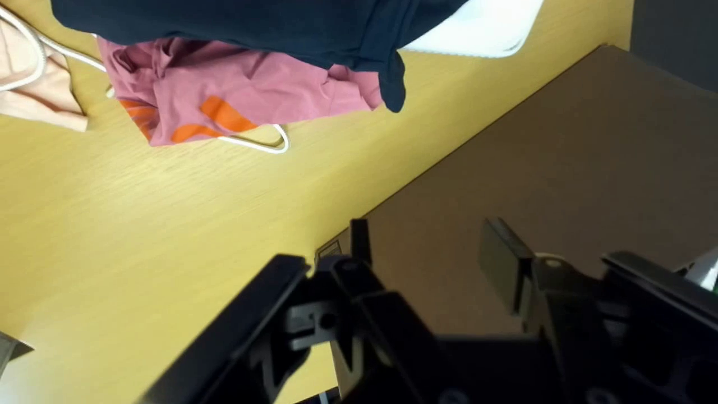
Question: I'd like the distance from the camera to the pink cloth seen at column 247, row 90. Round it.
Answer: 37 cm

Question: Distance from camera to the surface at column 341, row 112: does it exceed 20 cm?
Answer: yep

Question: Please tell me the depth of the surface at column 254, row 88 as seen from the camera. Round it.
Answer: 37 cm

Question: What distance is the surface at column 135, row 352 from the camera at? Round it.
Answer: 65 cm

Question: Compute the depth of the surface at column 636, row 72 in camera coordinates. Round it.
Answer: 43 cm

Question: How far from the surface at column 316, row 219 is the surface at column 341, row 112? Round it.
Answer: 18 cm

